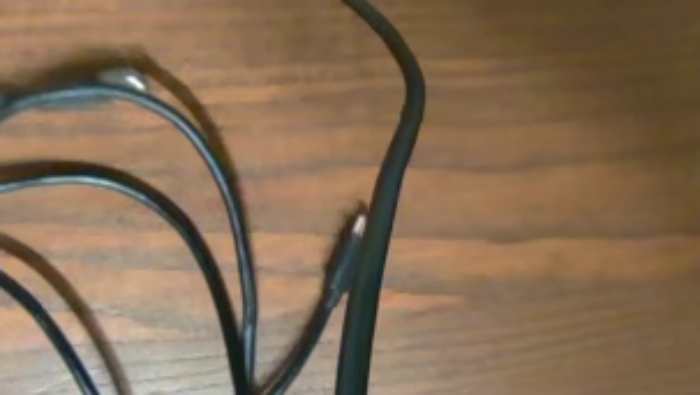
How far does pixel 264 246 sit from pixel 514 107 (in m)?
0.104

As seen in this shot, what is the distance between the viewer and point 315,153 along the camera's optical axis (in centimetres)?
26.8

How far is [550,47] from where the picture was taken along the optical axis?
0.926 ft

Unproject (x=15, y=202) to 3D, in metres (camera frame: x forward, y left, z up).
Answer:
(0.251, 0.114, -0.002)

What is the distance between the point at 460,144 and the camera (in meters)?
0.276

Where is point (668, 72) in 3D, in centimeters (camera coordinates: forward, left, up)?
(28.9, -12.1, 4.7)

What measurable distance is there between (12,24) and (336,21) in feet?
0.362

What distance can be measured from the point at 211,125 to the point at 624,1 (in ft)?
0.528

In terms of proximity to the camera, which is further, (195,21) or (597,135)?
(597,135)

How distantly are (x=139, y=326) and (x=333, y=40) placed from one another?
0.122 m

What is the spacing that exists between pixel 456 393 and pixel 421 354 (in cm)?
2.0

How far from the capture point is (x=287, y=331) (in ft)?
0.866

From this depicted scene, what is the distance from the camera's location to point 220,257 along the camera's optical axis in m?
0.261

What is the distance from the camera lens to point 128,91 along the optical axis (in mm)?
253

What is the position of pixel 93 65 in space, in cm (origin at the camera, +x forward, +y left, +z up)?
(25.7, 8.8, 4.5)

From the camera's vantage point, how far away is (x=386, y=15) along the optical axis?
273 millimetres

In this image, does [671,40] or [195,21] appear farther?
[671,40]

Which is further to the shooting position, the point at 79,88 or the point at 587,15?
the point at 587,15

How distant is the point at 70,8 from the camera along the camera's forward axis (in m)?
0.256

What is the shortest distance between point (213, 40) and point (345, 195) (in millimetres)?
71

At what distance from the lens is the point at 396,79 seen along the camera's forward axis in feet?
0.895
